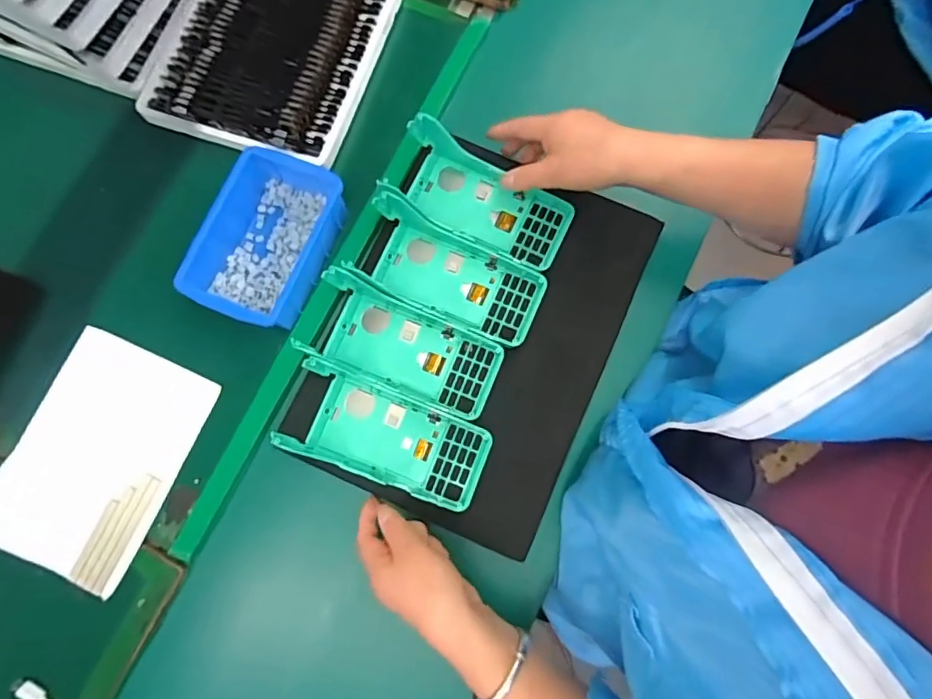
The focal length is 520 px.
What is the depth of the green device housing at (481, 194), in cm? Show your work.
Edges: (407, 130), (566, 232)
Real span ≈ 17.7 cm
Apparent span = √((566 − 407)² + (232 − 130)²) = 189 px
Distance = focal length × real span / apparent span = 520 × 17.7 / 189 = 48.7 cm
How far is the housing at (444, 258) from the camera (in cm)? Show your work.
Edges: (373, 202), (541, 301)
Real span ≈ 17.6 cm
Apparent span = √((541 − 373)² + (301 − 202)²) = 195 px
Distance = focal length × real span / apparent span = 520 × 17.6 / 195 = 46.9 cm
